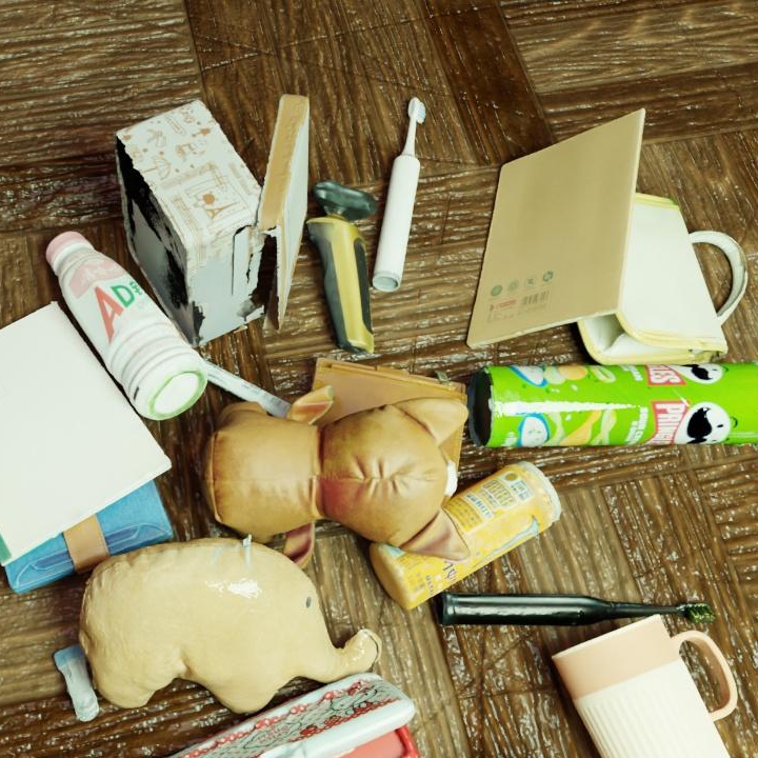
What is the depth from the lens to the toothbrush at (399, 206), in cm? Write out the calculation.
Edge pixels: (418, 97), (385, 291)
True size parallel to the image plane ≈ 18.7 cm
Size in the image = sqrt((418 - 385)^2 + (291 - 97)^2) = 197 px
Focal length ≈ 970 px
Depth = focal length * true size / size in the image = 970 * 18.7 / 197 = 92.1 cm
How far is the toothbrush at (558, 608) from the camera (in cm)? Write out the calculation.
Edge pixels: (435, 608), (713, 612)
True size parallel to the image plane ≈ 21.5 cm
Size in the image = sqrt((713 - 435)^2 + (612 - 608)^2) = 278 px
Depth = focal length * true size / size in the image = 970 * 21.5 / 278 = 75.0 cm
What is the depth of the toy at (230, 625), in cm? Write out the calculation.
Edge pixels: (79, 640), (380, 640)
True size parallel to the image plane ≈ 21.9 cm
Size in the image = 380 - 79 = 301 px
Depth = focal length * true size / size in the image = 970 * 21.9 / 301 = 70.6 cm
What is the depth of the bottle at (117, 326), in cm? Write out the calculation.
Edge pixels: (60, 233), (187, 410)
True size parallel to the image plane ≈ 18.6 cm
Size in the image = sqrt((187 - 60)^2 + (410 - 233)^2) = 218 px
Depth = focal length * true size / size in the image = 970 * 18.6 / 218 = 82.8 cm
